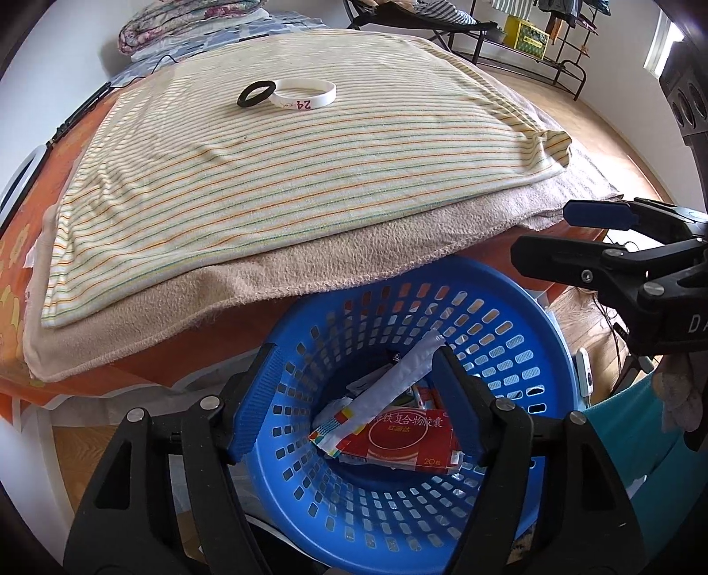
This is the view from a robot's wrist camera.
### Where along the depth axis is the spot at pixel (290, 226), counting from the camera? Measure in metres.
0.138 m.

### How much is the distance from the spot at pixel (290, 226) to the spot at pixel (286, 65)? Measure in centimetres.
26.8 cm.

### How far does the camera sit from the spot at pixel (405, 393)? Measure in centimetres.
35.5 cm.

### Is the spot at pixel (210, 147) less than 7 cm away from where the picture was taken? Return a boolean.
False

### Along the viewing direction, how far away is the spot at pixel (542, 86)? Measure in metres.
1.442 m.

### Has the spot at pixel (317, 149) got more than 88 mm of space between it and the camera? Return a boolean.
True

